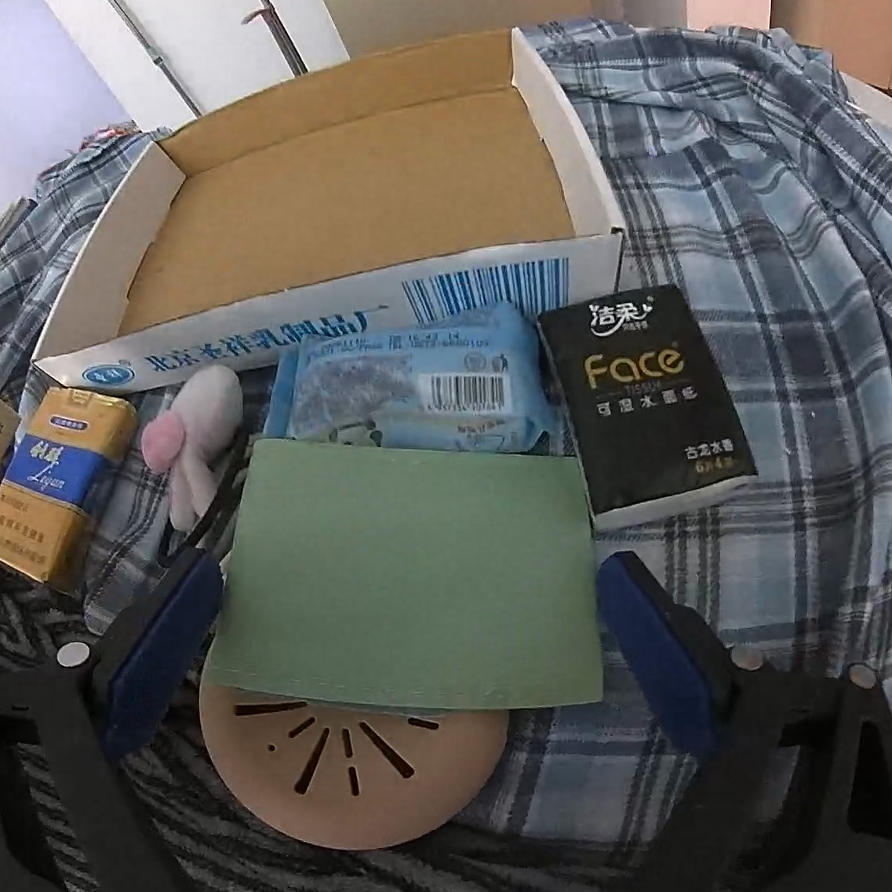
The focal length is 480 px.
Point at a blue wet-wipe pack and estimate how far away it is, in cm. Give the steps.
Position in the image: (456, 385)
Endpoints: (409, 448), (414, 327)
Apparent span = √((414 − 409)² + (448 − 327)²) = 121 px
Actual span ≈ 3.4 cm
Depth = focal length × actual span / apparent span = 480 × 3.4 / 121 = 13.5 cm
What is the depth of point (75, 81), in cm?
196.2
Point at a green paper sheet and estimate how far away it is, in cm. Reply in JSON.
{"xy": [396, 580], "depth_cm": 11.1}
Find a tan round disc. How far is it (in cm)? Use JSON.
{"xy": [330, 778], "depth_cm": 8.8}
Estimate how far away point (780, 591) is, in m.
0.097
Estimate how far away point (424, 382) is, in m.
0.125
